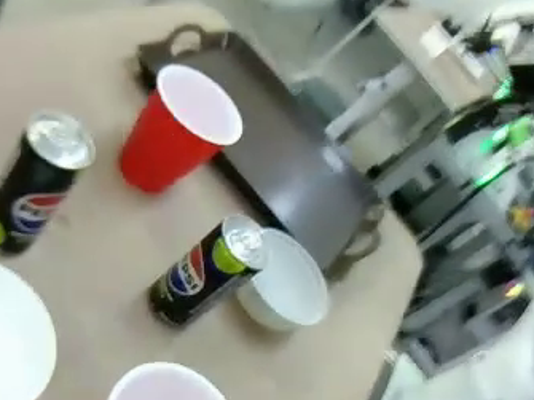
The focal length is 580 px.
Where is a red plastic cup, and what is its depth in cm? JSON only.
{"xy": [188, 120], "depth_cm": 51.4}
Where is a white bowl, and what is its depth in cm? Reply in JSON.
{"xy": [284, 298], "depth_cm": 60.1}
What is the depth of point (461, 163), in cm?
224.6
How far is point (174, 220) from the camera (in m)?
0.586
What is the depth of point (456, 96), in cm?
196.0
